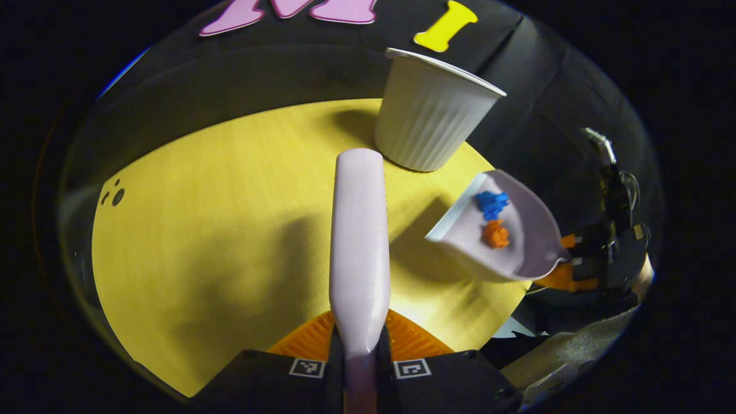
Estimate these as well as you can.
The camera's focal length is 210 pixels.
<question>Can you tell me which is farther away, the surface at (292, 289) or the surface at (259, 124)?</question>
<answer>surface at (259, 124)</answer>
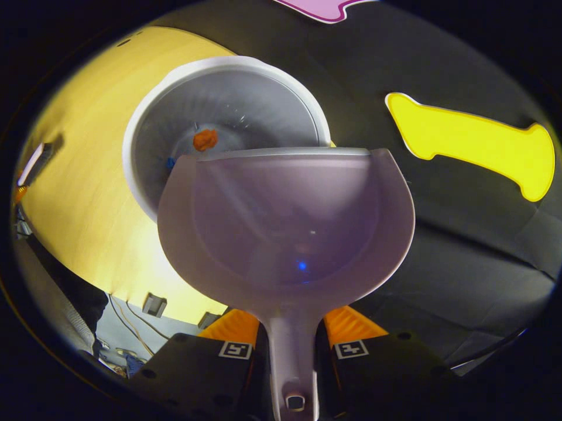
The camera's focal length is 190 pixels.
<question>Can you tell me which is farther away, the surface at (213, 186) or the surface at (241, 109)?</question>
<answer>surface at (241, 109)</answer>
